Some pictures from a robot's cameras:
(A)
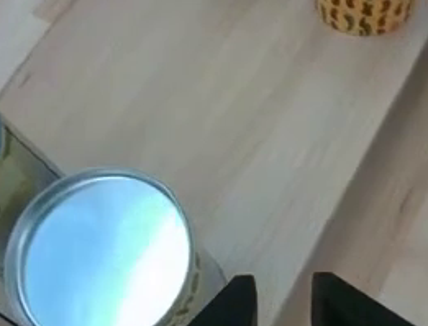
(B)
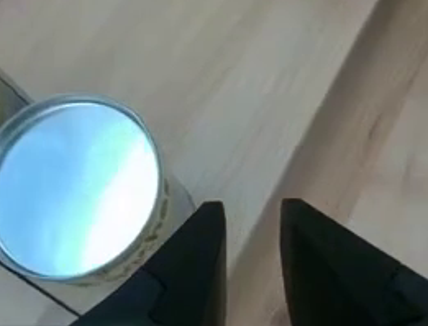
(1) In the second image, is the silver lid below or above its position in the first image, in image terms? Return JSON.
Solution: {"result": "above"}
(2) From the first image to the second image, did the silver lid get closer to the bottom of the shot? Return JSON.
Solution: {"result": "no"}
